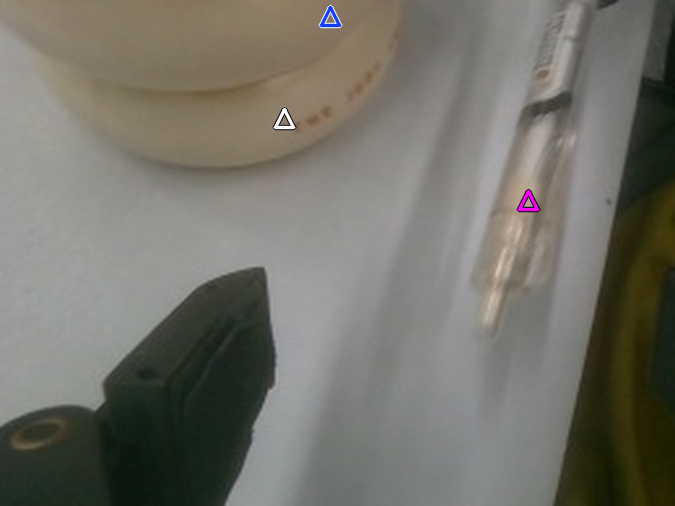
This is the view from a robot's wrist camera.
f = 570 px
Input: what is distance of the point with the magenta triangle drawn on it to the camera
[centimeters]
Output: 12.8 cm or so.
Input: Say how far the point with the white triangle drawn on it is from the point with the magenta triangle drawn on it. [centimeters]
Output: Roughly 6.3 cm in a straight line.
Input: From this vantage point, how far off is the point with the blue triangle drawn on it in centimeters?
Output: 12.2 cm, roughly.
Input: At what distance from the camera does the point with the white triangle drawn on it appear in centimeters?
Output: About 14.4 cm from the camera.
